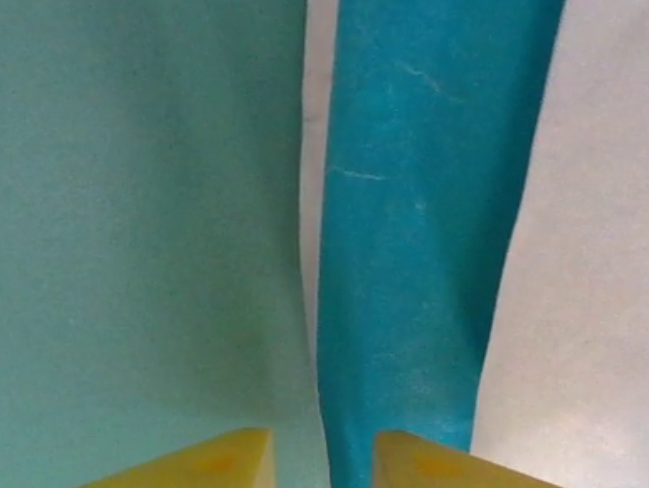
The spot at pixel (449,295) has a depth from the camera of 9.0 cm.
The z-distance from the camera to the spot at pixel (286,436) is 10.8 cm.
The direct distance between the spot at pixel (116,47) and the spot at pixel (256,372) works out to 5.1 cm.
The vector from the spot at pixel (286,436) to the spot at pixel (557,204) has a length of 5.7 cm.
From the lens, the spot at pixel (84,397) is about 10.1 cm away.
By my estimate, the spot at pixel (422,475) is 7.7 cm from the camera.
